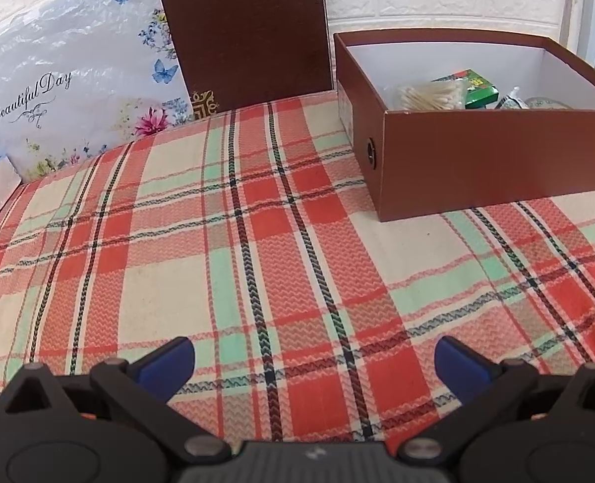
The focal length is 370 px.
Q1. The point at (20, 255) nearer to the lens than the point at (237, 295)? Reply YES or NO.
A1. NO

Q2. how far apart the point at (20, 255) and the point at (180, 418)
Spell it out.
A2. four hundred thirteen millimetres

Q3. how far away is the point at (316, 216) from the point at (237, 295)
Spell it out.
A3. one hundred millimetres

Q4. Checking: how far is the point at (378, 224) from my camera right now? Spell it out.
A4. three hundred six millimetres

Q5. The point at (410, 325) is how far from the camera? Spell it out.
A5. two hundred thirty-three millimetres

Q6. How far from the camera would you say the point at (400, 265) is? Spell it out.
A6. two hundred seventy-one millimetres

